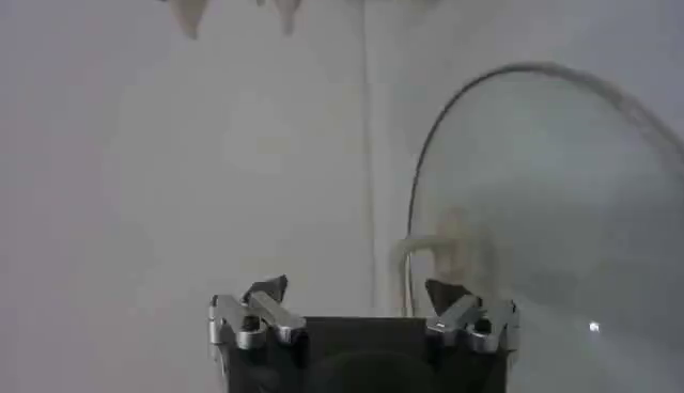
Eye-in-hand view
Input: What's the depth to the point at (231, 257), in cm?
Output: Somewhere near 52.1 centimeters.
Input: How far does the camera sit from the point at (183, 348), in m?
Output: Close to 0.518 meters.
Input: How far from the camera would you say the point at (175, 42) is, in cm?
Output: Roughly 48.3 centimeters.
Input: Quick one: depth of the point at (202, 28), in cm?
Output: Somewhere near 48.9 centimeters.
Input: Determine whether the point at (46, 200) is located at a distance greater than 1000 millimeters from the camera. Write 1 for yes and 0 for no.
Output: 0
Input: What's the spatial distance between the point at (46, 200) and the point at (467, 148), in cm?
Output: Approximately 53.1 centimeters.
